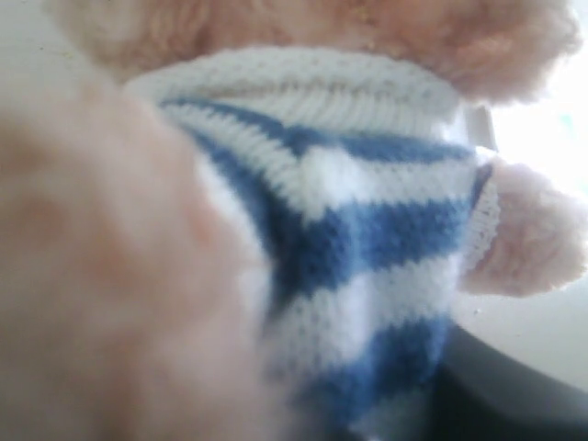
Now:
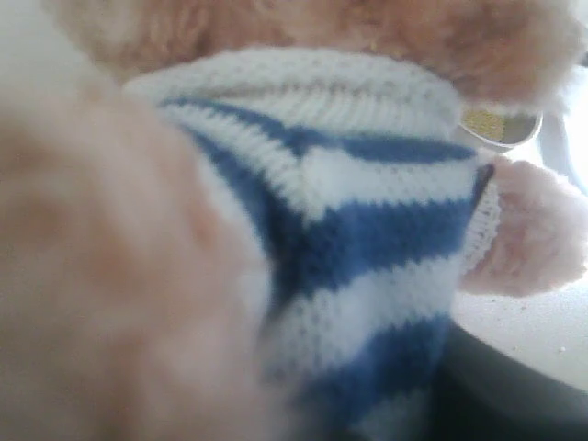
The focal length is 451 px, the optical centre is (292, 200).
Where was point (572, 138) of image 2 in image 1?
[497, 120]
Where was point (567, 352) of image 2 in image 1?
[483, 313]
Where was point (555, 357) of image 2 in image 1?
[471, 318]
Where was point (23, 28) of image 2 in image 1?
out of view
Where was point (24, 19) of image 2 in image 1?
out of view
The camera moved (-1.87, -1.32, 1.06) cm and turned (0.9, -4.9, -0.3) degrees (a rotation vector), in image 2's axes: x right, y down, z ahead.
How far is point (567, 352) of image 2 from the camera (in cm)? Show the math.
Same point in image 1: (483, 313)
Lens distortion: small
Corrected for the turn = (483, 313) rotated by (-0.9, 4.9, 0.3) degrees = (531, 327)
Disparity in x = 531 − 567 = -36 px
Pixels from centre = 531 − 292 = 239 px
Depth = (focal length × move right − pixels from centre × move ahead) / disparity = (451 × (-1.87) − 239 × 1.06) / (-36) = (-843.37 − 253.34) / (-36) = -1096.71 / (-36) = 30.5 cm
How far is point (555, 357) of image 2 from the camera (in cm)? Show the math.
Same point in image 1: (471, 318)
Lens distortion: small
Corrected for the turn = (471, 318) rotated by (-0.9, 4.9, 0.3) degrees = (518, 331)
Disparity in x = 518 − 555 = -37 px
Pixels from centre = 518 − 292 = 226 px
Depth = (focal length × move right − pixels from centre × move ahead) / disparity = (451 × (-1.87) − 226 × 1.06) / (-37) = (-843.37 − 239.56) / (-37) = -1082.93 / (-37) = 29.3 cm
